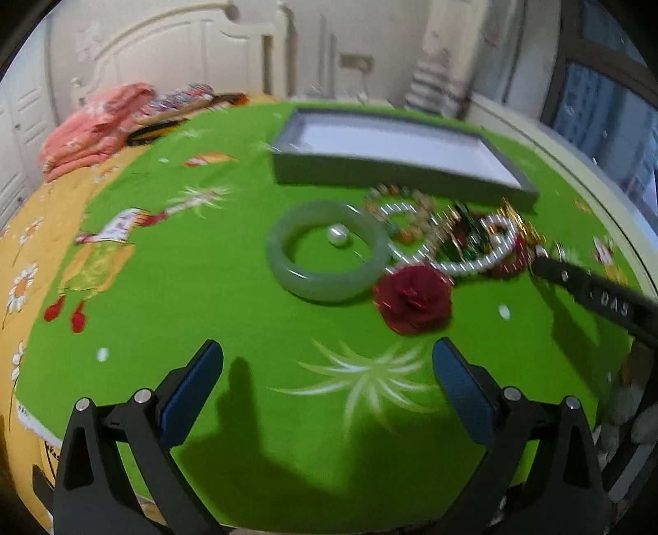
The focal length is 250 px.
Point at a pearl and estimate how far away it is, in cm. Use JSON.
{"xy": [337, 233], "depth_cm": 17.0}
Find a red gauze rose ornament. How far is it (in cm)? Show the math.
Position in the image: (412, 299)
Endpoints: (407, 266), (423, 332)
Apparent span = √((423 − 407)² + (332 − 266)²) = 68 px
True span ≈ 3.8 cm
Distance from the camera = focal length × true span / apparent span = 250 × 3.8 / 68 = 14.0 cm
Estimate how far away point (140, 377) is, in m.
0.107
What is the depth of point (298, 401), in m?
0.110
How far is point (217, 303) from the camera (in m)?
0.143
